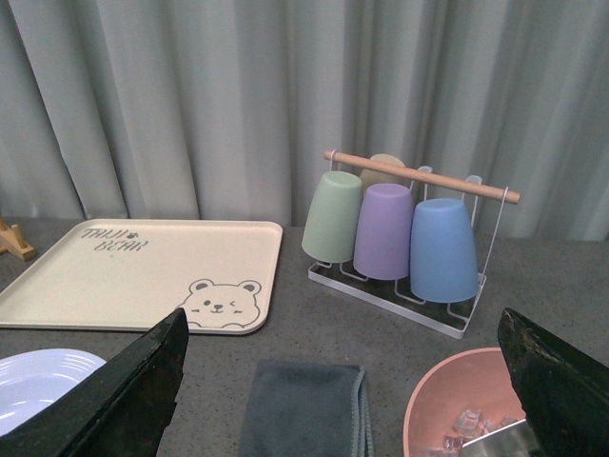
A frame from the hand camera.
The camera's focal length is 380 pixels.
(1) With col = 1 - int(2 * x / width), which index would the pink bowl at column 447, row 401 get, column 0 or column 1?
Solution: Column 0.
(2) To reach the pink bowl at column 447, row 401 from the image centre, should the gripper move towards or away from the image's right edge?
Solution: Towards.
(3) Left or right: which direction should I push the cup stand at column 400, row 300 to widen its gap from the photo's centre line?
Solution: Right.
